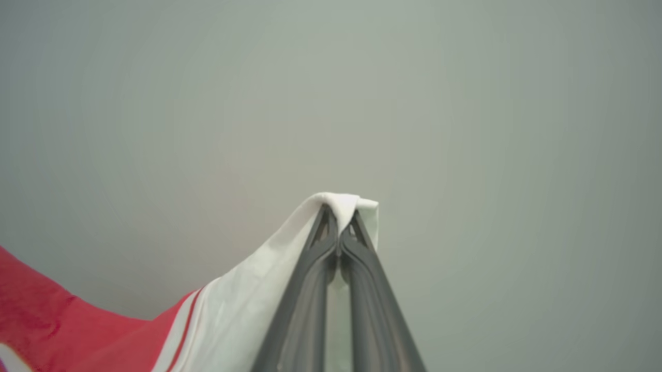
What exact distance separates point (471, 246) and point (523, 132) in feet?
0.483

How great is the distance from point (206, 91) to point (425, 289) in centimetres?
38.9

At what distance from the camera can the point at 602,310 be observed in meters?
0.287

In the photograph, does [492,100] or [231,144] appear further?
[231,144]

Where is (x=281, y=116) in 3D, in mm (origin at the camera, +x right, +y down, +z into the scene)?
(-61, -86, 326)

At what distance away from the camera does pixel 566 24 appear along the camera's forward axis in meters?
0.270

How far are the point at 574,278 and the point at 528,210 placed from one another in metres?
0.103

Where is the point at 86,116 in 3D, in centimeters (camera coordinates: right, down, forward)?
(-35.2, -9.8, 35.4)

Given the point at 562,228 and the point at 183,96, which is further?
the point at 183,96

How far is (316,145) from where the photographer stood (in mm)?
326

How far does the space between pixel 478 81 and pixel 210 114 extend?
0.339 metres

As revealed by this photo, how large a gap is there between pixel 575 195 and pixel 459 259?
15.1 centimetres

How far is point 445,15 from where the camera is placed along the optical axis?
0.295 m

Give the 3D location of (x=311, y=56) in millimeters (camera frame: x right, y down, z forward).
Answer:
(-22, -160, 316)

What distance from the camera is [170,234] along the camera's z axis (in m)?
0.378

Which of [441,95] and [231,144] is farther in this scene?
[231,144]

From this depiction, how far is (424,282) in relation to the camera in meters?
0.324

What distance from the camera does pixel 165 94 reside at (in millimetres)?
345

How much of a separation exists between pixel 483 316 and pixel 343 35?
15.51 inches

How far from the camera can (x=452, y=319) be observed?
319 millimetres

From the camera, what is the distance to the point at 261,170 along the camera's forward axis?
34.2 centimetres
